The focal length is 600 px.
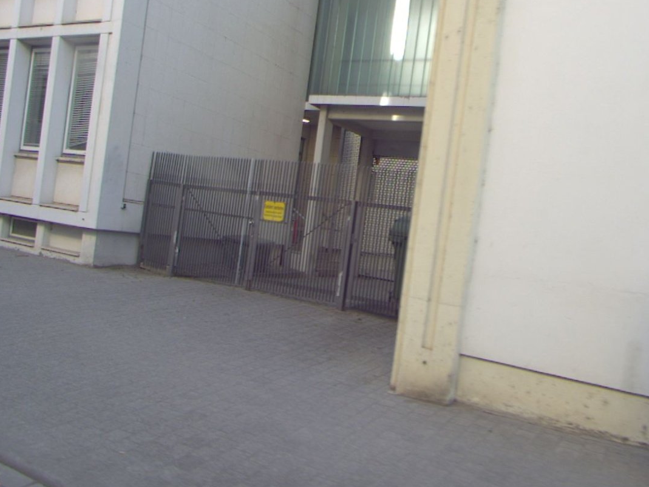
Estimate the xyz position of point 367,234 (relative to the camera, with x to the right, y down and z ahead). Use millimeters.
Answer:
(638, -120, 8747)

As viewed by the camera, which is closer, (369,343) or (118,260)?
(369,343)

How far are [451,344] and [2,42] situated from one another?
11138 mm

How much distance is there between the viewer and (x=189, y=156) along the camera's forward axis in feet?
39.4

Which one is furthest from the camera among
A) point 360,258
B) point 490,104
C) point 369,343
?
point 360,258

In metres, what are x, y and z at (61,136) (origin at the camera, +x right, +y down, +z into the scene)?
(-4.89, -1.91, 11.27)

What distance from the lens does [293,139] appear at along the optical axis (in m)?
15.0

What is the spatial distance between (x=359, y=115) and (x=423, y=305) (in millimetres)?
9644

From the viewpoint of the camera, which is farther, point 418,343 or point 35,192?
point 35,192

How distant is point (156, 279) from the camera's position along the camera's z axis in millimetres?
10377

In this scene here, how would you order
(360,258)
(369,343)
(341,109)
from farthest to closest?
1. (341,109)
2. (360,258)
3. (369,343)

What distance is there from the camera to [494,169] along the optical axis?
5042 mm

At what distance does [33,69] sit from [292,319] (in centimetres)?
782

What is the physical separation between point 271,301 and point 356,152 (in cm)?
955

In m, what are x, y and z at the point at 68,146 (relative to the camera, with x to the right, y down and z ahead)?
(-4.77, -1.75, 11.31)

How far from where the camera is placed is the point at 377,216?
8686 mm

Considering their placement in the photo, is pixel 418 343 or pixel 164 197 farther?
pixel 164 197

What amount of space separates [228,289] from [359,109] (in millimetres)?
6269

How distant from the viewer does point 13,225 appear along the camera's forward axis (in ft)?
39.4

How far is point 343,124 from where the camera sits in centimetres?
1528

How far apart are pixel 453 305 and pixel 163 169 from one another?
7.66 meters

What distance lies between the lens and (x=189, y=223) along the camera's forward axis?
12.2 metres

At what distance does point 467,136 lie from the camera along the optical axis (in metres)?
5.04
